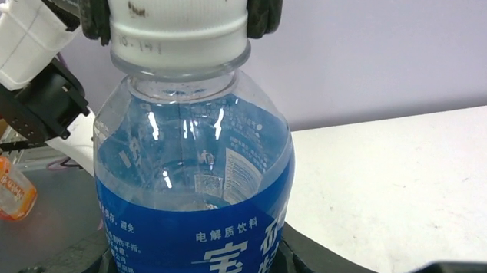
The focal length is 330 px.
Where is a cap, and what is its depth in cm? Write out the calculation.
Pixel: (178, 24)
Edge pixels: (110, 28), (246, 28)
Size in pixels = 246 − 110 = 136 px
True size ≈ 2.8 cm
Distance = focal length × true size ÷ size in pixels = 330 × 2.8 ÷ 136 = 6.8 cm
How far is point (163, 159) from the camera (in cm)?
7.5
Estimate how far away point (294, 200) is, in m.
0.69
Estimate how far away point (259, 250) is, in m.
0.09
